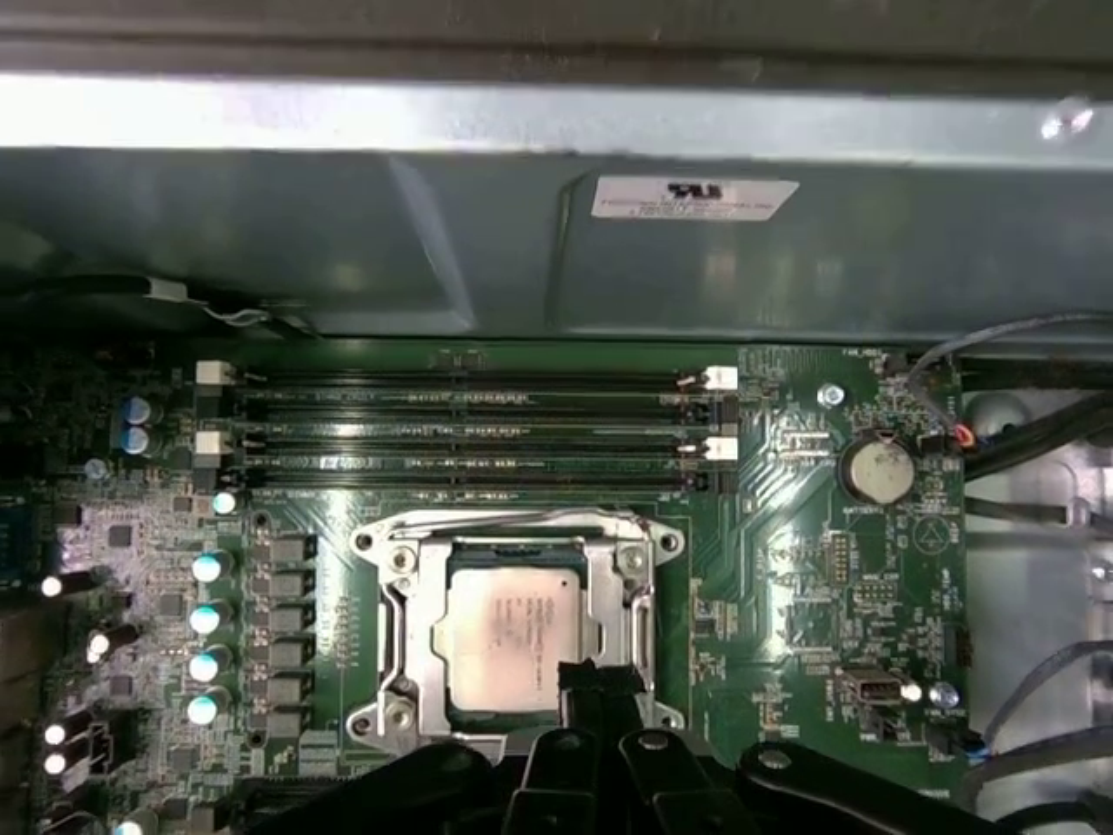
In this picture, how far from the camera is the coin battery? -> The depth is 213mm.
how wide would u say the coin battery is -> About 23mm.
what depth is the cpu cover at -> Estimated at 207mm.
